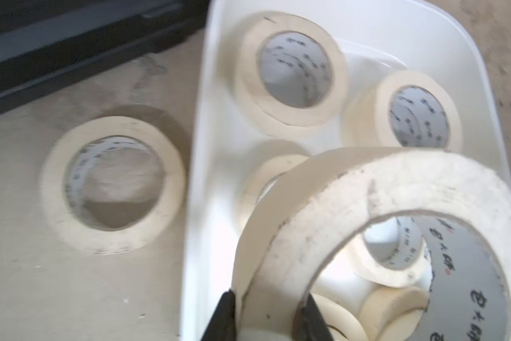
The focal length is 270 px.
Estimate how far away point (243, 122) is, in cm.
31.2
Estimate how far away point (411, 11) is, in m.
0.319
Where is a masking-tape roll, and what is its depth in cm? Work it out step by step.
Position in the image: (110, 133)
Edges: (100, 118), (124, 251)
Apparent size = sqrt((124 - 100)^2 + (251 - 118)^2) = 135 px
Physical size ≈ 11.5 cm
Depth = focal length * physical size / apparent size = 270 * 11.5 / 135 = 23.0 cm
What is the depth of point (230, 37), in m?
0.268
